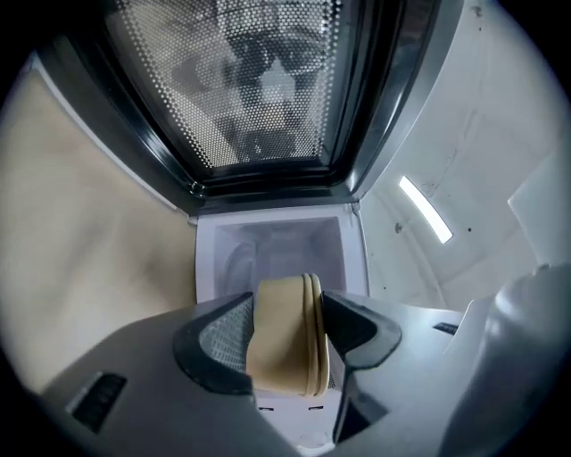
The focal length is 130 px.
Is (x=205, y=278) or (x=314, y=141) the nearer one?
(x=314, y=141)

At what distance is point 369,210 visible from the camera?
3.596 meters

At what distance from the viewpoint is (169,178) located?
10.7 cm

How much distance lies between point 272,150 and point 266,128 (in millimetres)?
23

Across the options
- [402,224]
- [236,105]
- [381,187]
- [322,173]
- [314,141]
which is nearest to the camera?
[236,105]

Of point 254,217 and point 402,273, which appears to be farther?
point 402,273

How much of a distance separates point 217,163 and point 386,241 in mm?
3876

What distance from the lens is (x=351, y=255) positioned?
0.555ft

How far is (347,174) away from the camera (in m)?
0.127

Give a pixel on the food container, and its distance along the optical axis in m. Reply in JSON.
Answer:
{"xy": [284, 336], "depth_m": 0.081}

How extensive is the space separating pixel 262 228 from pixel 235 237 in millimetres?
47

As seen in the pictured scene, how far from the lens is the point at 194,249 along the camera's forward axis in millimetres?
189

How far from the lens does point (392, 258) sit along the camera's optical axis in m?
2.775

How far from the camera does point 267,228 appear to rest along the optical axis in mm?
190

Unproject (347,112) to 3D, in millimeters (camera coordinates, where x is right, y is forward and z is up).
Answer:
(46, 79, 89)

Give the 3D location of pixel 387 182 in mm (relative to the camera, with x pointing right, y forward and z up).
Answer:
(2448, 2742, 1088)

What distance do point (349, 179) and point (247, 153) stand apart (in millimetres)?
106

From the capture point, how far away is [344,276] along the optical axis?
0.165 metres
